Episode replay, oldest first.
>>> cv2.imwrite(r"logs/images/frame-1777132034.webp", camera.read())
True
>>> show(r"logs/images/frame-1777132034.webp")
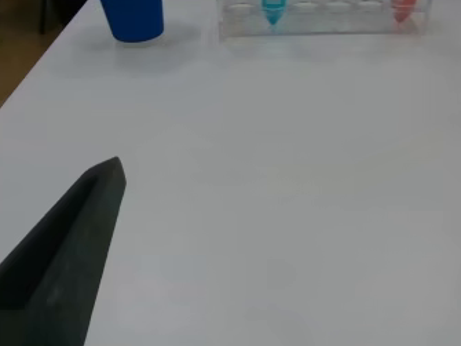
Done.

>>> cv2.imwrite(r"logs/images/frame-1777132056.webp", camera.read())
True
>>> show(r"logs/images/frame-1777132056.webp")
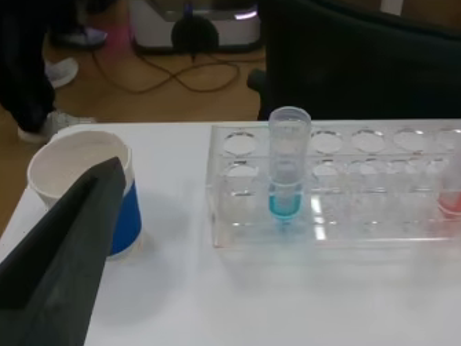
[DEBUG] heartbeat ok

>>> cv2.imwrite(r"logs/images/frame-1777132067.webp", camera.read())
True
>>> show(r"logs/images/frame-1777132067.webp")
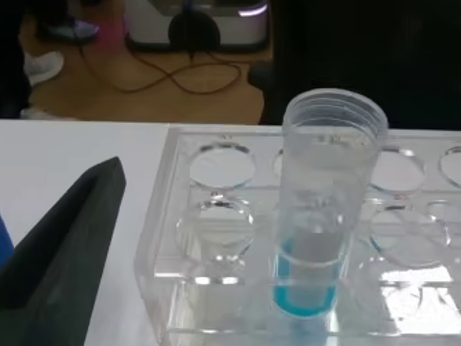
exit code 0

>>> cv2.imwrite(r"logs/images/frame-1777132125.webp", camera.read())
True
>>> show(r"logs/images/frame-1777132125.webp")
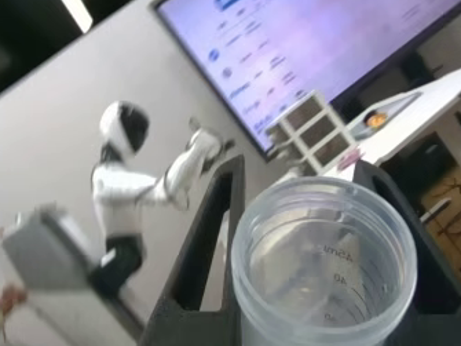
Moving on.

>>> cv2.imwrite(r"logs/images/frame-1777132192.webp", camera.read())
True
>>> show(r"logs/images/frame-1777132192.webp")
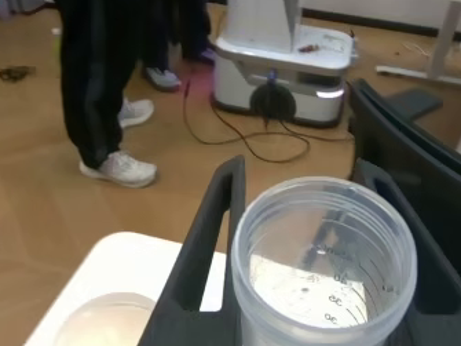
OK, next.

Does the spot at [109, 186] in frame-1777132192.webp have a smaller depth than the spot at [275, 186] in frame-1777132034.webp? No
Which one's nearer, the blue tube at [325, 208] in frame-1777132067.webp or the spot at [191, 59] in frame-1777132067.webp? blue tube at [325, 208] in frame-1777132067.webp
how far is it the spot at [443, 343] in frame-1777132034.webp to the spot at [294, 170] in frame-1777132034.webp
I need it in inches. 6.3
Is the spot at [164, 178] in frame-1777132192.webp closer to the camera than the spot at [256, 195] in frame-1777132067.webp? No
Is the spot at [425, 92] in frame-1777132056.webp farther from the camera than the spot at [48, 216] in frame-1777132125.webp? No
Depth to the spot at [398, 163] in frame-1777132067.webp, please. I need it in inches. 8.1
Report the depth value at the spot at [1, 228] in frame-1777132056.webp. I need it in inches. 53.6
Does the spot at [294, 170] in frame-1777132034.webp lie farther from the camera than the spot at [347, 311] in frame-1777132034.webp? Yes
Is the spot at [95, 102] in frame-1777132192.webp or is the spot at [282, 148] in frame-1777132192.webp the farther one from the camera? spot at [282, 148] in frame-1777132192.webp
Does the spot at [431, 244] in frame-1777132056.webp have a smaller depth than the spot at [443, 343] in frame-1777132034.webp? No
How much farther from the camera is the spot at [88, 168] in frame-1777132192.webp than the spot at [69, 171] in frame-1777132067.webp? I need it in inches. 51.4
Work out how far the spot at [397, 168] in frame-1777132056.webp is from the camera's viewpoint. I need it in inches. 14.4
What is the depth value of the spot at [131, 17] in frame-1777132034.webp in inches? 19.1
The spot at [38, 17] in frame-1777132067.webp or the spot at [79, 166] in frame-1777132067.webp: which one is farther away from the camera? spot at [38, 17] in frame-1777132067.webp
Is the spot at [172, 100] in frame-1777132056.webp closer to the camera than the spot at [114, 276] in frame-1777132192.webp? No
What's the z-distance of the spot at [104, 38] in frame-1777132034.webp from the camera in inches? 20.9
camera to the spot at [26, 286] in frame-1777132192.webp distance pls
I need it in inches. 49.1
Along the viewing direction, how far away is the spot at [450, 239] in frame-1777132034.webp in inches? 10.9
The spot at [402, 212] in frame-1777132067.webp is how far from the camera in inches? 7.4
